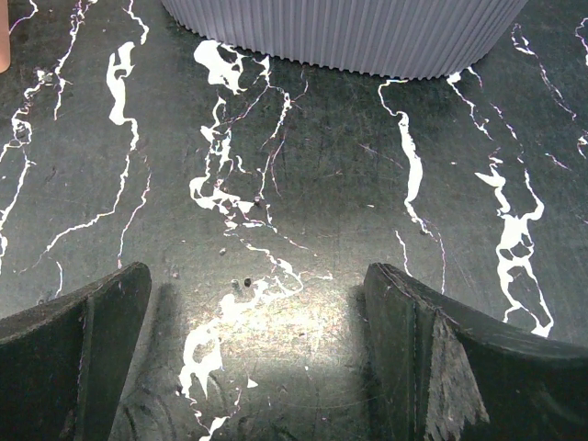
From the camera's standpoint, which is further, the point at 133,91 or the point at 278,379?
the point at 133,91

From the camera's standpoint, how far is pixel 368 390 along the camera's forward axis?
0.506ft

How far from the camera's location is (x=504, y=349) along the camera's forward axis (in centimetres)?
6.9

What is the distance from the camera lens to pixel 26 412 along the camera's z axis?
2.83 inches

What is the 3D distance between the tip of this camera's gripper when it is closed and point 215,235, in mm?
35

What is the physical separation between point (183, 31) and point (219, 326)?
160 mm

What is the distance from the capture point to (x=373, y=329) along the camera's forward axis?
0.139 metres

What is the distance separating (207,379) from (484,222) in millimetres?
137

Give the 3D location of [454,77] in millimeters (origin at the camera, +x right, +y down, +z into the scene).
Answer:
(83, -74, 210)

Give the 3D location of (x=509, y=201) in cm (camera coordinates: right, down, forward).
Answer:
(9.8, -0.9, 18.5)

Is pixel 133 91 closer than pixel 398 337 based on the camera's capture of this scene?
No

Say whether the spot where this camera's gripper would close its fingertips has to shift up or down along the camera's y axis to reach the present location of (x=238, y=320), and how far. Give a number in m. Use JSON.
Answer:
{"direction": "down", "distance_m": 0.022}

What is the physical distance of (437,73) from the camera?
20.3cm

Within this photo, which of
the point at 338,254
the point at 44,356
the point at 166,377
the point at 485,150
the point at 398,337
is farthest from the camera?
the point at 485,150

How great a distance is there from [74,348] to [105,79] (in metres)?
0.160

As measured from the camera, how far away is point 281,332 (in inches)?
6.33

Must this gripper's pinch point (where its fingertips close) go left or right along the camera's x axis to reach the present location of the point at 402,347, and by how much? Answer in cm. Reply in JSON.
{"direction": "right", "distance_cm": 4.4}

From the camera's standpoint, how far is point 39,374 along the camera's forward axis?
7.6 cm

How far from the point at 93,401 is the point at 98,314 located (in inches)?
0.86

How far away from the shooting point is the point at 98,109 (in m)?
0.196

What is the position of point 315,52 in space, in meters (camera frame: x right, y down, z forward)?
(0.010, -0.083, 0.199)

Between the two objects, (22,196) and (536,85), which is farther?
(536,85)

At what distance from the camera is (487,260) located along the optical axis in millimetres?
175

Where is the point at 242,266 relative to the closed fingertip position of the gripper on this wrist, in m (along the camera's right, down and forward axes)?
(-0.008, 0.001, 0.021)

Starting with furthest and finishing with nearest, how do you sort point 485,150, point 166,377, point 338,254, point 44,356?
point 485,150 → point 338,254 → point 166,377 → point 44,356

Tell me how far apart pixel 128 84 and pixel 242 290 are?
0.124m

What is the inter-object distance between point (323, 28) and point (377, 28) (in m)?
0.024
